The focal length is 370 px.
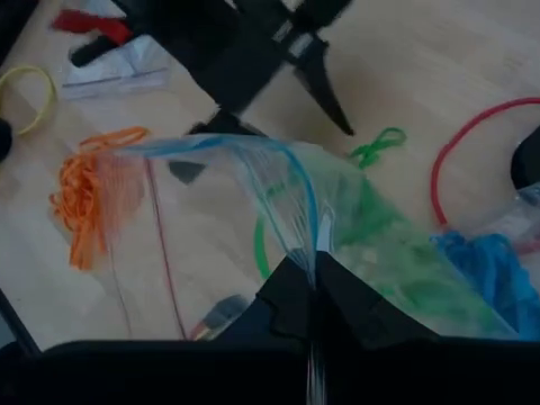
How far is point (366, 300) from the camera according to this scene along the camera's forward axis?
70 mm

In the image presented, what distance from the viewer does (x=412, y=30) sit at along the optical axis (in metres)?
0.319

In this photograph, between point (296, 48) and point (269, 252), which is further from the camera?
point (269, 252)

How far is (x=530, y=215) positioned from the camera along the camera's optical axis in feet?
0.831

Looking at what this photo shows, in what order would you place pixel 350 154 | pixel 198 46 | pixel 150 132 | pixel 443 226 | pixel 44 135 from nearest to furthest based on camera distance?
pixel 198 46 < pixel 443 226 < pixel 350 154 < pixel 150 132 < pixel 44 135

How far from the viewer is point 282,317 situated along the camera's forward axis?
0.065 metres

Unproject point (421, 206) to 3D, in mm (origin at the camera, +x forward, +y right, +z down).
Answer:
(298, 124, 3)

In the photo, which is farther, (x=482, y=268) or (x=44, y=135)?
(x=44, y=135)

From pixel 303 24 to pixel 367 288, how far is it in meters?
0.228

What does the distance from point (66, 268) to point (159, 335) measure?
152mm

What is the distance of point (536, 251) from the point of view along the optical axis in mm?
263

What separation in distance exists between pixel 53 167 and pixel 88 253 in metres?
0.128

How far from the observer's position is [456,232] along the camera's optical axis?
0.269 m

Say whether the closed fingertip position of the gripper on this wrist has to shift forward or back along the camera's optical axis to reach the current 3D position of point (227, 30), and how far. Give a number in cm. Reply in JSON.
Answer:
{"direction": "forward", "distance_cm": 11.4}

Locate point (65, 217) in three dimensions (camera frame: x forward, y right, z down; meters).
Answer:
(0.423, -0.237, 0.018)

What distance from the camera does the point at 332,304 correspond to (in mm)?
71

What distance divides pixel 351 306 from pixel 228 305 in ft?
0.964

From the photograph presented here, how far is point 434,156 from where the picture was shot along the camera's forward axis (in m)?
0.300

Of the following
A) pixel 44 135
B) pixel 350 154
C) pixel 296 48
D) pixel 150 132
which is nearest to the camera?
pixel 296 48

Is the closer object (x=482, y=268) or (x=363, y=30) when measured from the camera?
(x=482, y=268)

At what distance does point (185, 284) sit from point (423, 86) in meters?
0.287

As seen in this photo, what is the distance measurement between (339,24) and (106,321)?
39.1 cm

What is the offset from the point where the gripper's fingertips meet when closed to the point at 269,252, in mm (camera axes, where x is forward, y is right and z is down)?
(228, -11, 27)

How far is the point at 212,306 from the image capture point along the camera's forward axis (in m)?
0.353

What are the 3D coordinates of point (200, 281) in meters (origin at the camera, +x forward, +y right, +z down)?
(0.361, -0.068, 0.078)

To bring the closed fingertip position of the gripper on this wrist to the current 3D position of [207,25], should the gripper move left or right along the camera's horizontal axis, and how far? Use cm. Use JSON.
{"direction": "left", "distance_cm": 5.0}

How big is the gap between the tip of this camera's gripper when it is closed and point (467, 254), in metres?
0.198
